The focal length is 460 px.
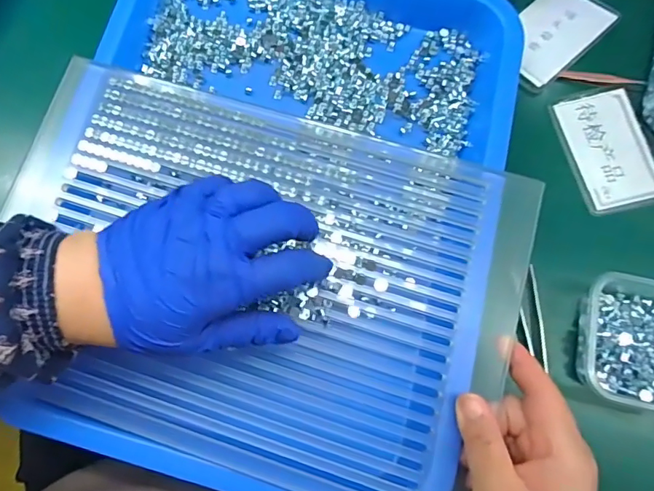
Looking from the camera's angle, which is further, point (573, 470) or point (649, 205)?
point (649, 205)

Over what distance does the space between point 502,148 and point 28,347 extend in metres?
0.313

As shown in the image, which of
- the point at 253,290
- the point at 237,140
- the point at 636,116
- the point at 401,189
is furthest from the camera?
the point at 636,116

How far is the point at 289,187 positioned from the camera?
1.003 ft

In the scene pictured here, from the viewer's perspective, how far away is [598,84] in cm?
39.0

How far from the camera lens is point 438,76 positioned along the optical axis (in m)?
0.378

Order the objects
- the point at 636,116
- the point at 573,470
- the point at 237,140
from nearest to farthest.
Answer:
the point at 573,470, the point at 237,140, the point at 636,116

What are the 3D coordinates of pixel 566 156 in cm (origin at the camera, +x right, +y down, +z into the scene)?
(17.5, -6.7, 37.6)

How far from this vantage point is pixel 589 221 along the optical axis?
14.50 inches

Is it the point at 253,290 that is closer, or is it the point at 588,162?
the point at 253,290

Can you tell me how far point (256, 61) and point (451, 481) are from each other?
0.323 metres

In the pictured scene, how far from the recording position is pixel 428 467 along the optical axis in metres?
0.278

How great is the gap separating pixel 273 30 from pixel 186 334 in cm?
26.6

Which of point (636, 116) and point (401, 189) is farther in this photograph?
point (636, 116)

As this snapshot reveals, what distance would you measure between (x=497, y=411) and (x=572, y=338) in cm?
9.3

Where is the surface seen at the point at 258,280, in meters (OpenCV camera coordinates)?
(-0.036, 0.018, 0.230)

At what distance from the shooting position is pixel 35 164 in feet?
0.972

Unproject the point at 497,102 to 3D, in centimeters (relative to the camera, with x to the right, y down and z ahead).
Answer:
(11.6, -10.0, 34.5)

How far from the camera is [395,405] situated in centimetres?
31.7

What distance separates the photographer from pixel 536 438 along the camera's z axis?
0.269m

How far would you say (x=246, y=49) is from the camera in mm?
367

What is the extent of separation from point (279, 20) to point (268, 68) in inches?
1.73

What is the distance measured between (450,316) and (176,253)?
0.584ft
